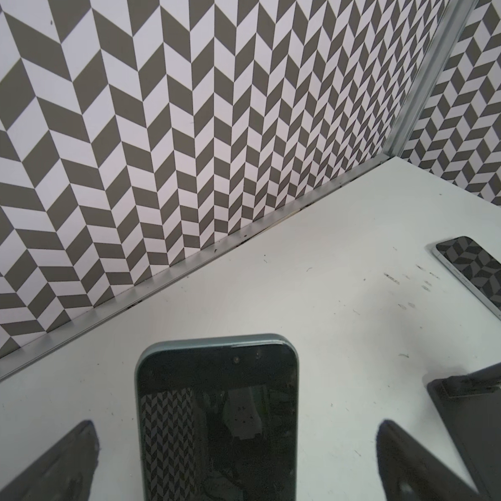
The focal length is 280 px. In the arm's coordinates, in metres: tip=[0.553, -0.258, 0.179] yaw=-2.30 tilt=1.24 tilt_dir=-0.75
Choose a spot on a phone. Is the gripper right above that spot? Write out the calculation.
Phone: pixel (217, 416)
Going straight down, the gripper lands at: (214, 497)
Offset right in the picture ≈ -0.001 m
Offset up in the picture ≈ 0.015 m
Picture right, in the arm's axes = (cos(yaw), sin(yaw)) = (cos(-2.30), sin(-2.30)) = (-0.666, -0.746)
Picture up, in the arm's axes = (-sin(yaw), cos(yaw)) = (0.746, -0.666)
Move = offset right * picture right + offset up * picture up = -0.001 * (-0.666, -0.746) + 0.015 * (0.746, -0.666) = (0.012, -0.009) m
New position = tip + move = (0.553, -0.258) + (0.012, -0.009) = (0.565, -0.267) m
Length of the move = sqrt(0.012^2 + (-0.009)^2) = 0.015 m
Lined up (within 0.02 m)? 0.015 < 0.02, so yes
